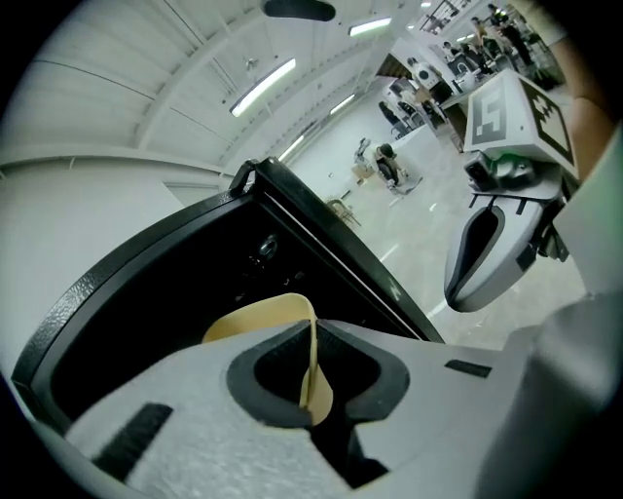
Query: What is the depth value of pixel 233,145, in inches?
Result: 98.6in
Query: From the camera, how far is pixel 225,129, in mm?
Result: 1945mm
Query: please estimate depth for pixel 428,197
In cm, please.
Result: 146.9cm
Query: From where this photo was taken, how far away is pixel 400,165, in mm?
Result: 2172mm
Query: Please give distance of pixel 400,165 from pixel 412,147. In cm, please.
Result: 42.3cm
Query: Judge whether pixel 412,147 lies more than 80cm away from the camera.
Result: yes
